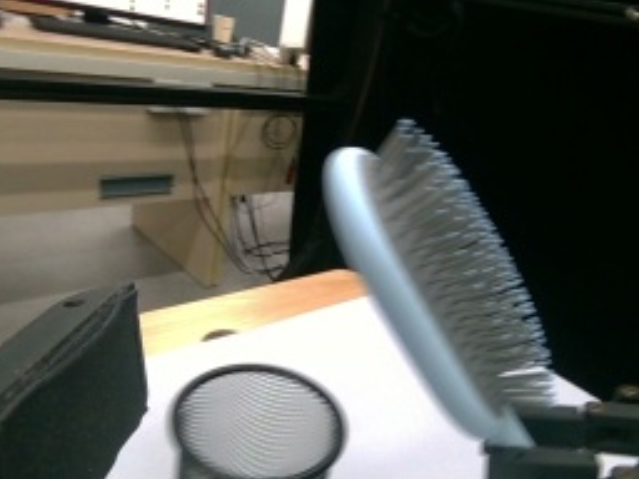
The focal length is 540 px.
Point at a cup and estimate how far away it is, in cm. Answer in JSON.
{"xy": [258, 425], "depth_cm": 29.2}
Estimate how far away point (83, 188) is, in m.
1.417
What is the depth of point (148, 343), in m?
0.505
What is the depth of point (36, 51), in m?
1.160
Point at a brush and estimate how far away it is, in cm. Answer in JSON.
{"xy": [420, 240], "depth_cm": 17.7}
